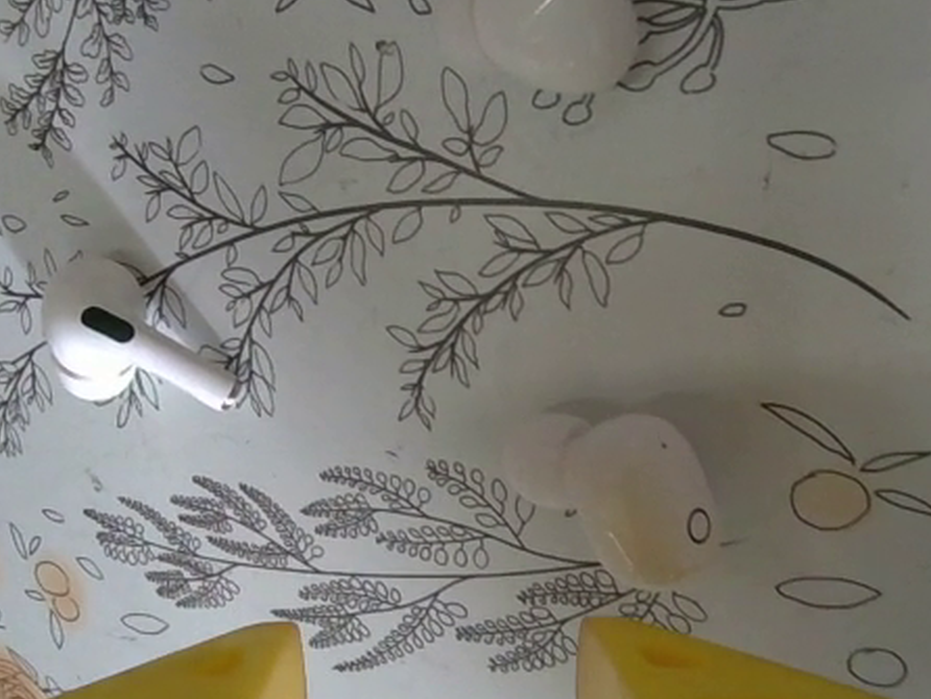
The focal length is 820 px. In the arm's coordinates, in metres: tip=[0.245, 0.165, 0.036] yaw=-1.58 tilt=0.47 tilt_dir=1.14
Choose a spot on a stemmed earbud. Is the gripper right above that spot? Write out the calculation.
Stemmed earbud: pixel (134, 347)
Going straight down, the gripper lands at: (516, 558)
Gap right in the image: about -0.053 m
Gap up in the image: about 0.030 m
Image right, in the arm's axes = (cos(yaw), sin(yaw)) = (cos(-1.58), sin(-1.58)) = (-0.009, -1.000)
Image up, in the arm's axes = (-sin(yaw), cos(yaw)) = (1.000, -0.009)
Move = gap right * image right + gap up * image up = -0.053 * (-0.009, -1.000) + 0.030 * (1.000, -0.009) = (0.030, 0.053) m
Goal = tip + move = (0.245, 0.165) + (0.030, 0.053) = (0.275, 0.218) m
Length of the move = sqrt(0.030^2 + 0.053^2) = 0.061 m
Lined up (within 0.02 m)? 0.061 >= 0.02, so no
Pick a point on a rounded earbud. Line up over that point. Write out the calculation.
Rounded earbud: pixel (635, 497)
Going straight down, the gripper lands at: (516, 558)
Gap right in the image: about 0.017 m
Gap up in the image: about 0.015 m
Image right, in the arm's axes = (cos(yaw), sin(yaw)) = (cos(-1.58), sin(-1.58)) = (-0.009, -1.000)
Image up, in the arm's axes = (-sin(yaw), cos(yaw)) = (1.000, -0.009)
Move = gap right * image right + gap up * image up = 0.017 * (-0.009, -1.000) + 0.015 * (1.000, -0.009) = (0.015, -0.017) m
Goal = tip + move = (0.245, 0.165) + (0.015, -0.017) = (0.260, 0.148) m
Length of the move = sqrt(0.015^2 + (-0.017)^2) = 0.023 m
Lined up already (within 0.02 m)? 0.023 >= 0.02, so no
